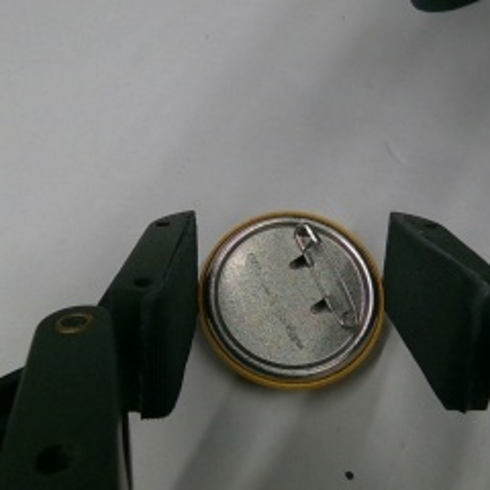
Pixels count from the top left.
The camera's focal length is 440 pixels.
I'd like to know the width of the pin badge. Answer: 3.9 centimeters
